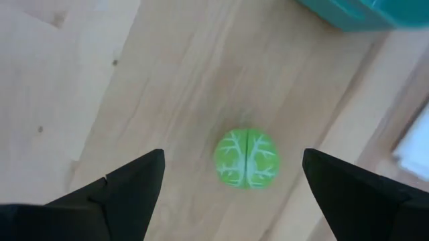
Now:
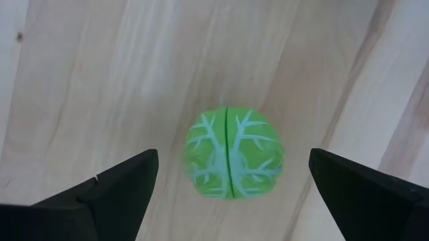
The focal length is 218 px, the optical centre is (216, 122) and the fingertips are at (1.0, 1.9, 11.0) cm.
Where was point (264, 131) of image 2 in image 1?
[270, 148]
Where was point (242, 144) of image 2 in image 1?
[256, 155]
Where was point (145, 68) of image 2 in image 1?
[193, 93]
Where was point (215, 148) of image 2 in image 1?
[238, 155]
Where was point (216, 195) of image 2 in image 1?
[233, 184]
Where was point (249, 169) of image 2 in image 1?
[258, 171]
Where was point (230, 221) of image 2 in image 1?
[239, 202]
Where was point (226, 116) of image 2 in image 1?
[248, 135]
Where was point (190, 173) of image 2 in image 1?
[220, 167]
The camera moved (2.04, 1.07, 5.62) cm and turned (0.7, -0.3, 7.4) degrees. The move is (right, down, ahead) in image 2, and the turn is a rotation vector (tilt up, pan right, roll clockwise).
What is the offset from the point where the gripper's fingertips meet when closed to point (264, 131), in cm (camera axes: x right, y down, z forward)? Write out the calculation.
Match in image 1: (270, 148)
Lens distortion: small, but the shift is too small to rely on once the turn is undone
Estimated depth ≈ 10.0 cm
Right of the camera = (x - centre x) · depth / focal length = (264 - 216) · 10.0 / 218 = 2.2 cm
Down from the camera = (y - centre y) · depth / focal length = (131 - 122) · 10.0 / 218 = 0.4 cm
From the fingertips = (right, down, depth) - fingertips = (2.2, 0.4, 10.0) - (1.0, 1.9, 11.0) = (1.2, -1.5, -1.0) cm
Between the fingers? maybe
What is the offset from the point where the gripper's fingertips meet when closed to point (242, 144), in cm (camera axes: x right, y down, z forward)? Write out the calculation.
Match in image 1: (256, 155)
Lens distortion: small
Without the rotation = (256, 155) rotated by (-0.7, 0.3, -7.4) degrees = (261, 152)
Parallax in x = 261 - 242 = 19 px
Pixels from centre = 261 - 216 = 45 px
Depth = (focal length · move right - pixels from centre · move ahead) / parallax = (218 · 2.04 - 45 · 5.62) / 19 = (444.72 - 252.9) / 19 = 191.82 / 19 = 10.1 cm
Right of the camera = (x - centre x) · depth / focal length = (242 - 216) · 10.1 / 218 = 1.2 cm
Down from the camera = (y - centre y) · depth / focal length = (144 - 122) · 10.1 / 218 = 1.0 cm
From the fingertips = (right, down, depth) - fingertips = (1.2, 1.0, 10.1) - (1.0, 1.9, 11.0) = (0.2, -0.9, -0.9) cm
Between the fingers? maybe
